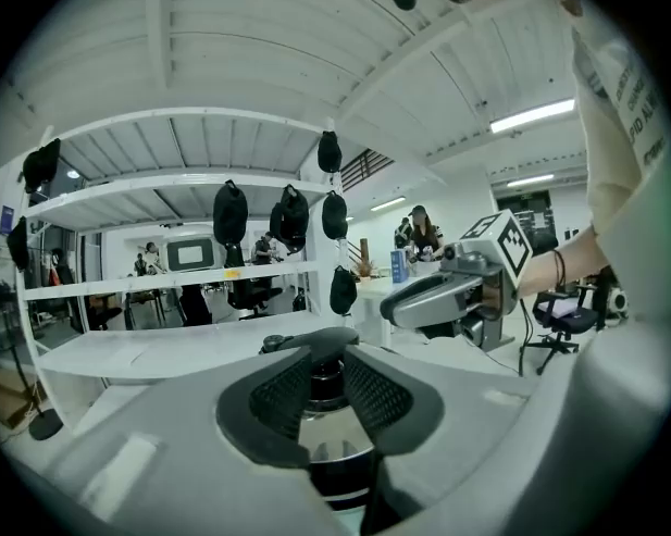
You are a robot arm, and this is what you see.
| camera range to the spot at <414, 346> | 169 centimetres |
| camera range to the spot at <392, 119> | 176 centimetres |
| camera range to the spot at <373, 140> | 199 centimetres |
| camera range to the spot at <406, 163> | 253 centimetres |
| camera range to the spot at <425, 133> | 200 centimetres |
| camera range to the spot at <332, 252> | 138 centimetres |
